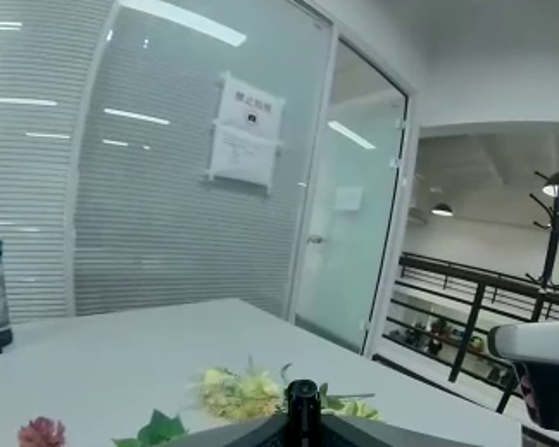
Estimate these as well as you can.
| the surface at (335, 258) compared to the surface at (80, 187), nearer | surface at (80, 187) |
| the surface at (335, 308) depth (from camera) (feet) | 7.2 |
| sensor-to-surface at (371, 294) distance (feet) | 6.7 |
| Euclidean the surface at (371, 294)–the surface at (456, 132) (feet) | 5.2 |
